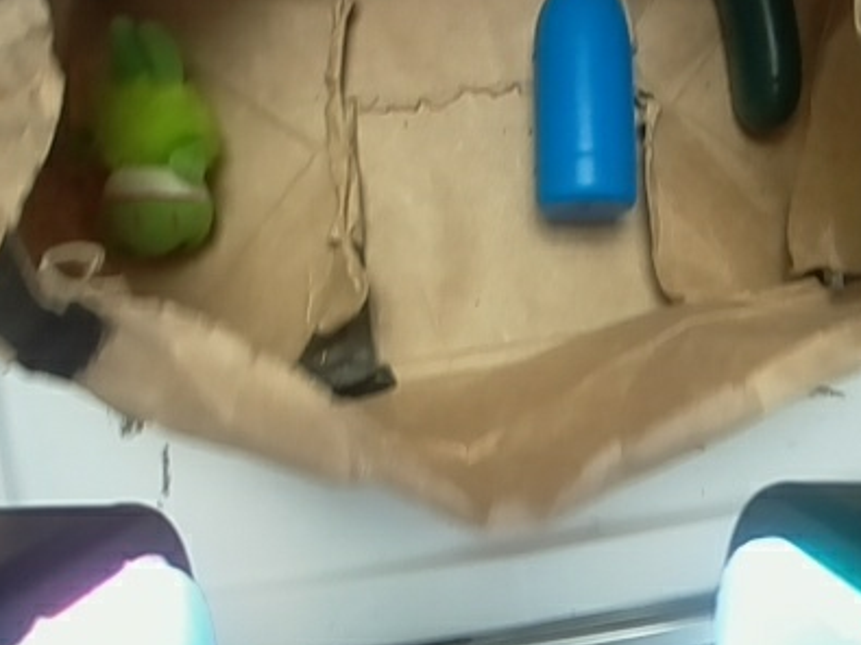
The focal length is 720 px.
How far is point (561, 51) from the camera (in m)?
0.23
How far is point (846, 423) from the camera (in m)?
0.25
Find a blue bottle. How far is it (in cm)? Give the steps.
Location: (585, 83)
Edge pixels: (534, 64), (630, 62)
Apparent span = sqrt((630 - 534)^2 + (64 - 62)^2) = 96 px
Actual span: about 3.1 cm
Depth = focal length * actual span / apparent span = 720 * 3.1 / 96 = 23.2 cm
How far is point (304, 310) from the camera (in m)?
0.25
